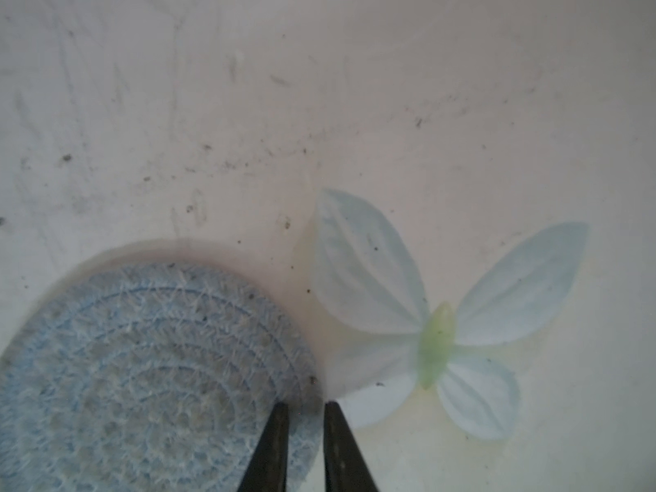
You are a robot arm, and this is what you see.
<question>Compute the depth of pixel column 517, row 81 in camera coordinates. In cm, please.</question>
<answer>Roughly 10.0 centimeters.</answer>
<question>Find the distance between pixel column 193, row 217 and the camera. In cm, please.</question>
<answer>Roughly 8.5 centimeters.</answer>
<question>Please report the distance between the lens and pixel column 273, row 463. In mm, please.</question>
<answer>Roughly 63 millimeters.</answer>
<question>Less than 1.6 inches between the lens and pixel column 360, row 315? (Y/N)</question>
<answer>N.</answer>
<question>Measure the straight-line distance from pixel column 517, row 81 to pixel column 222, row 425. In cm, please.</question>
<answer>Roughly 14.7 centimeters.</answer>
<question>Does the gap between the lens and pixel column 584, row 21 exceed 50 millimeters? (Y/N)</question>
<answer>Y.</answer>
